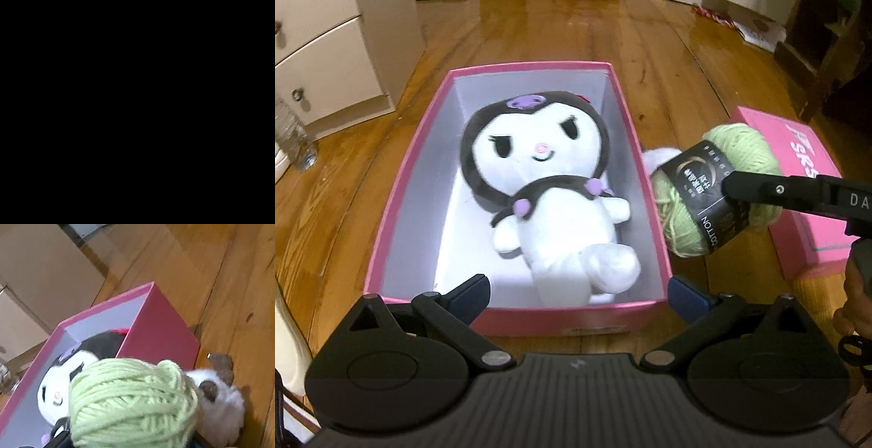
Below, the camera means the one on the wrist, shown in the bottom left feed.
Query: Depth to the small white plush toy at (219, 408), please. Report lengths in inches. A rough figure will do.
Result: Roughly 9 inches from the viewpoint.
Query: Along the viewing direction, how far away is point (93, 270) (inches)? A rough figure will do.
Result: Close to 34 inches.
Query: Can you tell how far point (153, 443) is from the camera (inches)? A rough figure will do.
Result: 4 inches, roughly.
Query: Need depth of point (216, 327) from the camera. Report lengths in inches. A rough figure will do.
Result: The depth is 15 inches.
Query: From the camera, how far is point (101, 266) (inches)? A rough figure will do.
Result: 41 inches from the camera.
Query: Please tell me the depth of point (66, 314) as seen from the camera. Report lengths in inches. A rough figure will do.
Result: Around 28 inches.
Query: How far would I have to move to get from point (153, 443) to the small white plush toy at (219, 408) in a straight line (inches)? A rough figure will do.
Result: My estimate is 5 inches.
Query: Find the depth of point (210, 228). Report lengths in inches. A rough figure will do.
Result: I'd say 27 inches.
